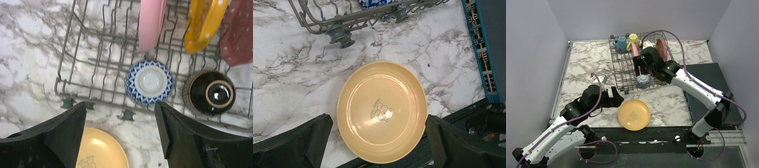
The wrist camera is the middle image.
Question: how far the pale yellow plate at (381, 112) from gripper fingers
a) 20.9 cm
b) 9.9 cm
Answer: a

